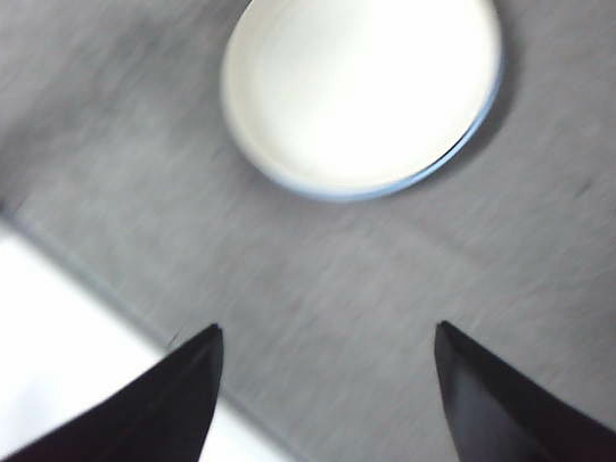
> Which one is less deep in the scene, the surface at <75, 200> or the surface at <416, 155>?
The surface at <416, 155>.
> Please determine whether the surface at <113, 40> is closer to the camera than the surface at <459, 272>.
No.
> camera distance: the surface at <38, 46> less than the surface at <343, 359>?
No.
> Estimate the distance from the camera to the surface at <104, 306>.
~17.0 in.
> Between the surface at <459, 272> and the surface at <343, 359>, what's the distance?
~3.8 in.
